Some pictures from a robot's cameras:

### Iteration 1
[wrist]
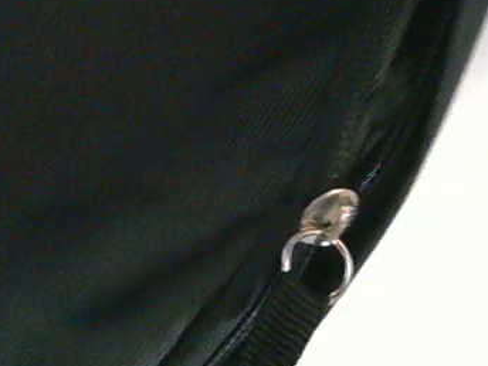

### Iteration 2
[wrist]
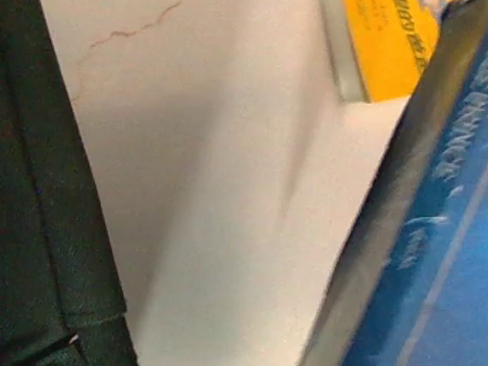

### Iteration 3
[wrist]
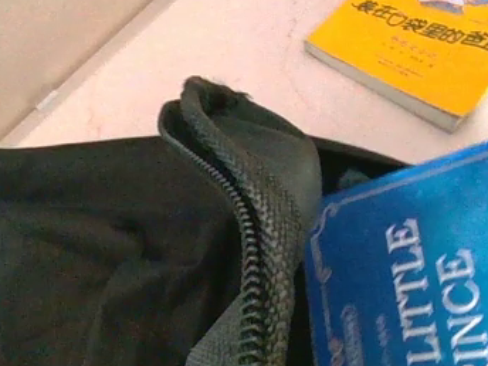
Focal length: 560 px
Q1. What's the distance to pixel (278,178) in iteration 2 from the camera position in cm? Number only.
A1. 31.2


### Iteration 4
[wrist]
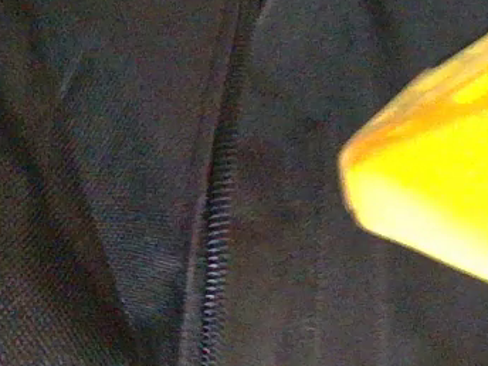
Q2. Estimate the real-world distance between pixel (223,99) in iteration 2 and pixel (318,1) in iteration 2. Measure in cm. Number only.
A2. 10.2

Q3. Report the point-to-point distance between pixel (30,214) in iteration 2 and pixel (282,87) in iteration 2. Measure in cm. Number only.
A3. 19.3

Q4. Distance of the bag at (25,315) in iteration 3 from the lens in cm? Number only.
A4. 29.8

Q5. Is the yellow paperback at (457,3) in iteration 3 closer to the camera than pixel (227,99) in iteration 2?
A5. no

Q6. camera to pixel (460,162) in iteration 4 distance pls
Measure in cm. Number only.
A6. 8.9

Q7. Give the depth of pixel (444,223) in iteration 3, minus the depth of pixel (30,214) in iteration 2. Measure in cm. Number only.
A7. 6.1

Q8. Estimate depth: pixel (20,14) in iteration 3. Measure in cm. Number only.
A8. 46.3

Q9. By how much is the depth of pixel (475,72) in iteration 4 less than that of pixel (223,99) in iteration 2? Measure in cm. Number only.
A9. 18.6

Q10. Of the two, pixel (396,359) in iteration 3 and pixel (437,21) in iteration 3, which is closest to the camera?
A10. pixel (396,359) in iteration 3

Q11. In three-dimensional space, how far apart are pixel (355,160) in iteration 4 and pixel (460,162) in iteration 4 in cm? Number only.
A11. 2.1

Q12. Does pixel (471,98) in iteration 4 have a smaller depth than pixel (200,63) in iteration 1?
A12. yes

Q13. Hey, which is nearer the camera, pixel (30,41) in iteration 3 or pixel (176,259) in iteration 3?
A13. pixel (176,259) in iteration 3

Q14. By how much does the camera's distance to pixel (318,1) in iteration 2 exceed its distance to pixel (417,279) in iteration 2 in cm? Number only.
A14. 22.9

